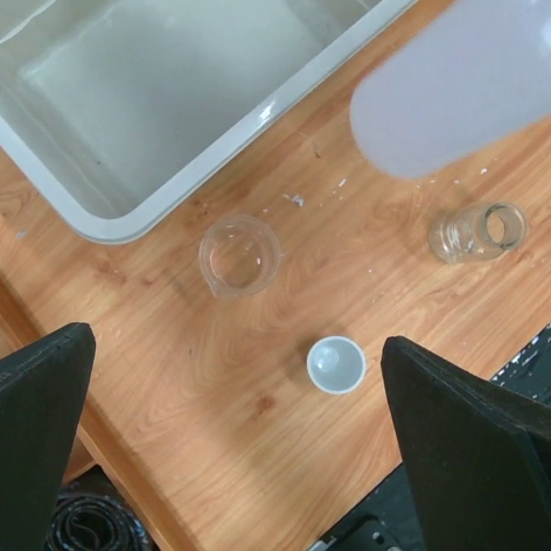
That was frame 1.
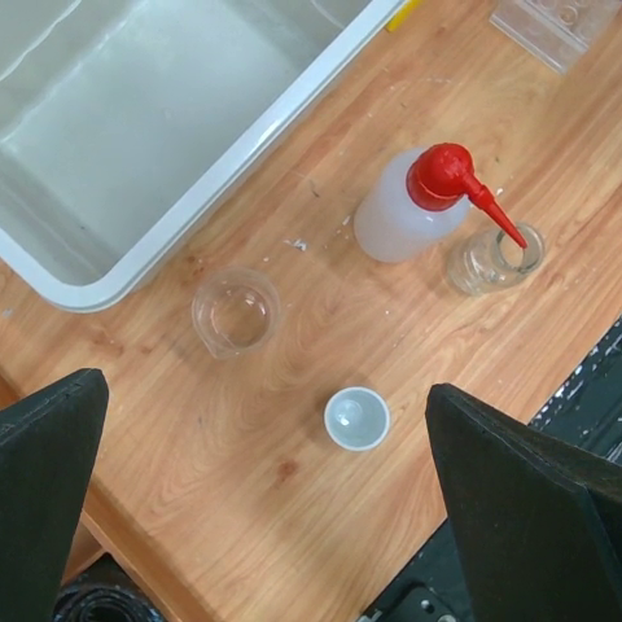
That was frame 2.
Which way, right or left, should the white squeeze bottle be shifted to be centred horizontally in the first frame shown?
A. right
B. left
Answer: B
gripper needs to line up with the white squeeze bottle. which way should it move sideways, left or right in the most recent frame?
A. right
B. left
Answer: A
